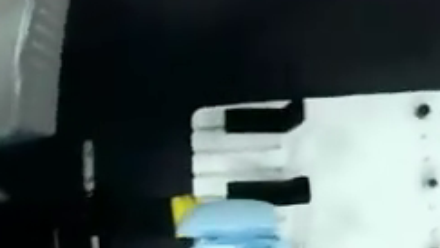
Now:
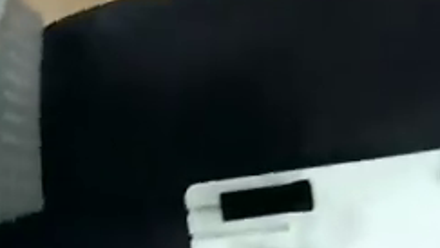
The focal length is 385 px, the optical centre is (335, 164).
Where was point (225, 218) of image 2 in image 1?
[227, 131]
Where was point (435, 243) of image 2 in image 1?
[407, 170]
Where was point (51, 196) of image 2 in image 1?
[62, 122]
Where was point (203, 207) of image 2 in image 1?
[206, 127]
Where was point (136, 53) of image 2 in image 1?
[160, 2]
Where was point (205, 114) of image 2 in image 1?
[216, 53]
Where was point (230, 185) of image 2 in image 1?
[234, 106]
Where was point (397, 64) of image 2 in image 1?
[382, 23]
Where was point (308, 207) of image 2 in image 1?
[300, 123]
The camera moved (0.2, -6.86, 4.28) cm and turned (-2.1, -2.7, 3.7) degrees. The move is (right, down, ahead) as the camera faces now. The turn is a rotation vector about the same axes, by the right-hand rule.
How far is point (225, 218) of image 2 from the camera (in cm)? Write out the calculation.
In image 1: (227, 131)
Lens distortion: small
Without the rotation = (227, 131) rotated by (2.1, 2.7, -3.7) degrees = (244, 124)
Parallax in y = 124 − 218 = -94 px
Pixels from centre = 124 − 164 = -40 px
Depth = (focal length × move down − pixels from centre × move ahead) / parallax = (385 × (-6.86) − (-40) × 4.28) / (-94) = (-2641.1 − (-171.2)) / (-94) = -2469.9 / (-94) = 26.3 cm
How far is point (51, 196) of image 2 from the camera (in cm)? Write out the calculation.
In image 1: (62, 122)
Lens distortion: too large to triangulate
Depth by eye ≈ 29.1 cm
